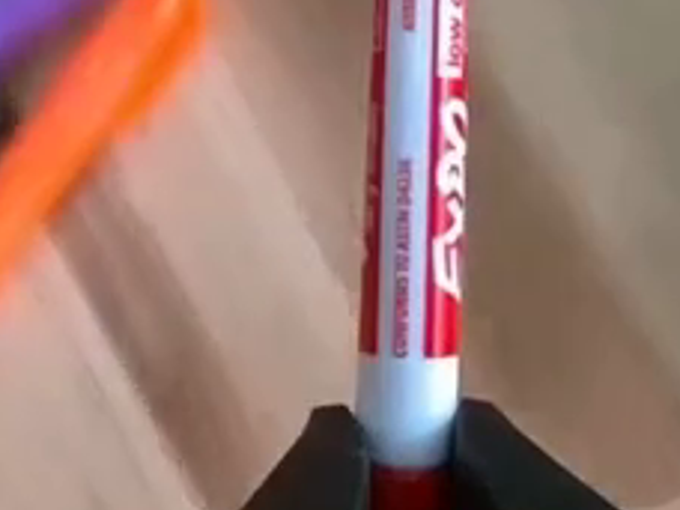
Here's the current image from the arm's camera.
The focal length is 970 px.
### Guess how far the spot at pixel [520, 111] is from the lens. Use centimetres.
About 18.2 centimetres.

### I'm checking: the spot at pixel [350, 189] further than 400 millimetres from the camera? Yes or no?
No.

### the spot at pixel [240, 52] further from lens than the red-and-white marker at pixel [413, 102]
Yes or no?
Yes.

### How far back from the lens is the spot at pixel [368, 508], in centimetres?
About 8.5 centimetres.

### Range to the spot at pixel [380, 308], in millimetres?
About 98 millimetres.

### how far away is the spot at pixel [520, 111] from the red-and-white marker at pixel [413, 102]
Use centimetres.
About 9.0 centimetres.

